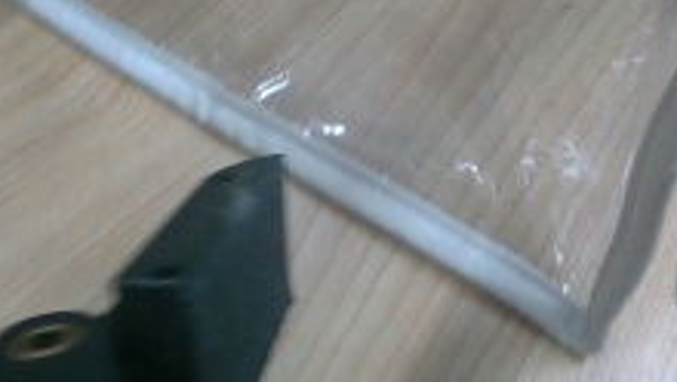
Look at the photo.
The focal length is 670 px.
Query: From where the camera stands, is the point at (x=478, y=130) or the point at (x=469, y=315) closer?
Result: The point at (x=469, y=315) is closer to the camera.
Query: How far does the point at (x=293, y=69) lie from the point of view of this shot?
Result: Roughly 19.2 centimeters.
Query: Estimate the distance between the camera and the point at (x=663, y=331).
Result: Around 15.1 centimeters.
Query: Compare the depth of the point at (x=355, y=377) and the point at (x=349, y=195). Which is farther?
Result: Looks like the point at (x=349, y=195).
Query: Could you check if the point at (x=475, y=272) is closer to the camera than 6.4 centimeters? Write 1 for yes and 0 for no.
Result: 0
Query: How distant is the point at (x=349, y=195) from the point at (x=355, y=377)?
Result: I'd say 4.6 centimeters.
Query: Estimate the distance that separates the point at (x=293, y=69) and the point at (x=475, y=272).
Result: Around 7.8 centimeters.
